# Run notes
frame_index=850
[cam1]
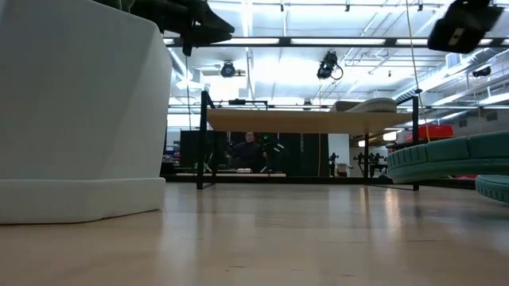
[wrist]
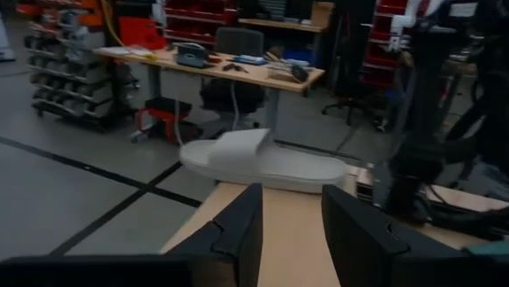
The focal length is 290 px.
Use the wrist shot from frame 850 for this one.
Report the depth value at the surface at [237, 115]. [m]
2.54m
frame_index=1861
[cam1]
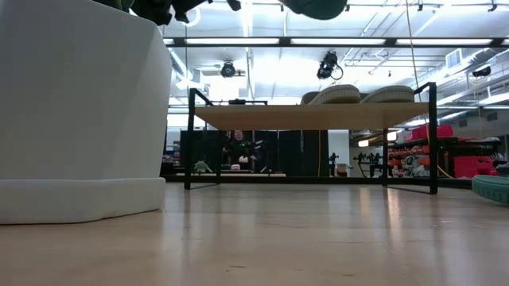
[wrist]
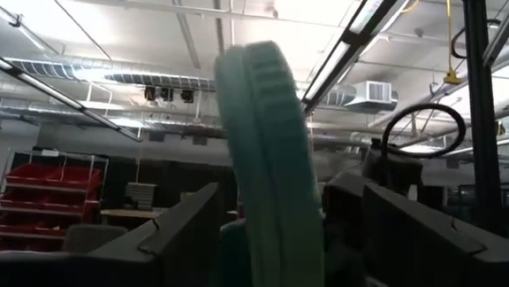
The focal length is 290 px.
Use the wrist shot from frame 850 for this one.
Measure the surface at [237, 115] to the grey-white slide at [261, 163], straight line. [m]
2.14m
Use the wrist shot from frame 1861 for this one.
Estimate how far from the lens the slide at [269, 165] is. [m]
0.08m
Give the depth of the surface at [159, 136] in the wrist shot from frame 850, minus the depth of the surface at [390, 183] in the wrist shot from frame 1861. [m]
2.49m
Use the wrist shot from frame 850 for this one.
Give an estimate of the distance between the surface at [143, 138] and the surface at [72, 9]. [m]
1.19m
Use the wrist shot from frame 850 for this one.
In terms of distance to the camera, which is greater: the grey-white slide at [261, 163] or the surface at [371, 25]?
the surface at [371, 25]
